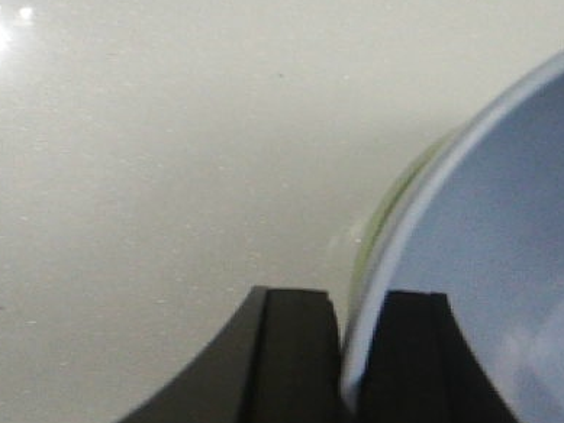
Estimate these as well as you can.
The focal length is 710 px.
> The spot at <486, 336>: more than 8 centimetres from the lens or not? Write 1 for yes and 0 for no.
1
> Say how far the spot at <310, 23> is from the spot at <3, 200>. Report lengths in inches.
5.4 inches
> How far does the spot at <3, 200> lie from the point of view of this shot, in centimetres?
28.3 centimetres
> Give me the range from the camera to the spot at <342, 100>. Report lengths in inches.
11.1 inches
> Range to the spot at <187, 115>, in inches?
11.2 inches
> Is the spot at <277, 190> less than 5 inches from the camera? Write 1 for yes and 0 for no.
0
